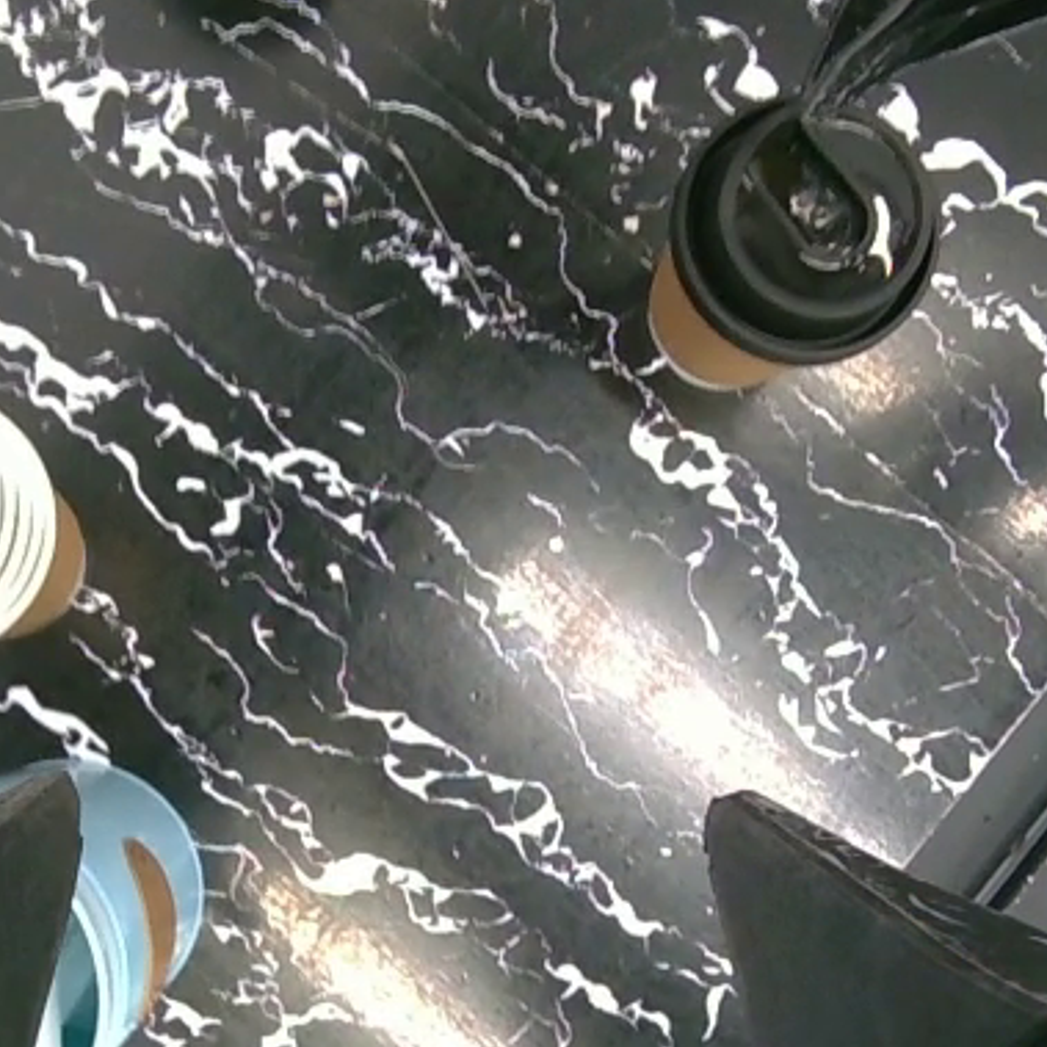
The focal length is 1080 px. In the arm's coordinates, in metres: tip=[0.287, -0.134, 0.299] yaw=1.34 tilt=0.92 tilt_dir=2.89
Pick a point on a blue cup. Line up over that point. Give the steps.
Blue cup: at (106, 976)
Where the gripper would land: (384, 757)
Offset right in the image ≈ -0.074 m
Offset up in the image ≈ -0.054 m
Image right, in the arm's axes = (cos(yaw), sin(yaw)) = (cos(1.34), sin(1.34)) = (0.229, 0.973)
Image up, in the arm's axes = (-sin(yaw), cos(yaw)) = (-0.973, 0.229)
Move = offset right × image right + offset up × image up = -0.074 × (0.229, 0.973) + (-0.054) × (-0.973, 0.229) = (0.036, -0.084) m
New position = tip + move = (0.287, -0.134) + (0.036, -0.084) = (0.323, -0.218) m
Length of the move = √(0.036² + (-0.084)²) = 0.091 m
Already lined up (within 0.02 m)? 0.091 ≥ 0.02, so no
